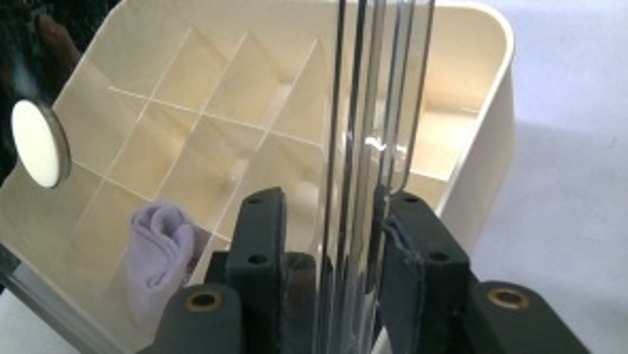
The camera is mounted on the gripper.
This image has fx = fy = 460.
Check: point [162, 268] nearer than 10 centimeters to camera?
No.
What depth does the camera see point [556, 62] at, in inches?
9.9 inches.
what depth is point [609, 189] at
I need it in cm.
21.4 centimeters.
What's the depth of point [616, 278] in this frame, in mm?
198 millimeters.
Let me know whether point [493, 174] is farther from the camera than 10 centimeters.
Yes.
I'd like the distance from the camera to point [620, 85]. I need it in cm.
23.1 centimeters.
